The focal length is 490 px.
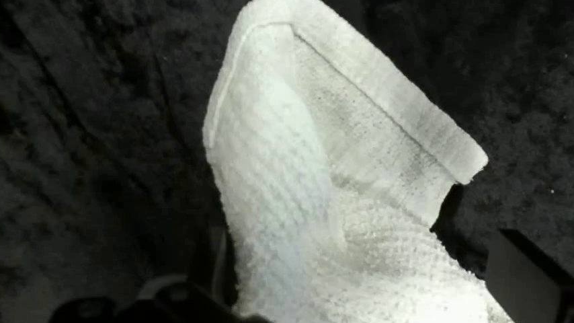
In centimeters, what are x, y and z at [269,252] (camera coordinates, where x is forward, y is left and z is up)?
(15.8, 0.6, -2.9)

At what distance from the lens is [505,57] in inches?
8.27

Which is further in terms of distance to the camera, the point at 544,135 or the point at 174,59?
the point at 544,135

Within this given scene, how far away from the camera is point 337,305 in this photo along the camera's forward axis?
164 millimetres

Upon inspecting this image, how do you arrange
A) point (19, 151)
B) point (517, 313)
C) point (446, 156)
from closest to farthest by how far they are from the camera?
point (517, 313) < point (19, 151) < point (446, 156)

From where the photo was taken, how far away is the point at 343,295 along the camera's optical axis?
0.547 feet

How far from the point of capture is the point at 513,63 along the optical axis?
21.1 cm

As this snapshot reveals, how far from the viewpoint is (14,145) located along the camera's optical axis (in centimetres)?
18.5

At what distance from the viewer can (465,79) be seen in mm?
210

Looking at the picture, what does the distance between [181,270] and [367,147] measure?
9.5 centimetres

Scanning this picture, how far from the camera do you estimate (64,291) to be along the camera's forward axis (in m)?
0.203

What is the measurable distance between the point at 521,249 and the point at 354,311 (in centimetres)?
5.6

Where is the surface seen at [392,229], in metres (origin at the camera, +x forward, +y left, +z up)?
(0.189, -0.040, -0.026)

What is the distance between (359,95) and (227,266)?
0.273 feet

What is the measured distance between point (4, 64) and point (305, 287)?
5.29 inches

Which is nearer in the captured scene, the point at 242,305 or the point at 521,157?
the point at 242,305

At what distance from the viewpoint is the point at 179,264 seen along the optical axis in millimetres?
210
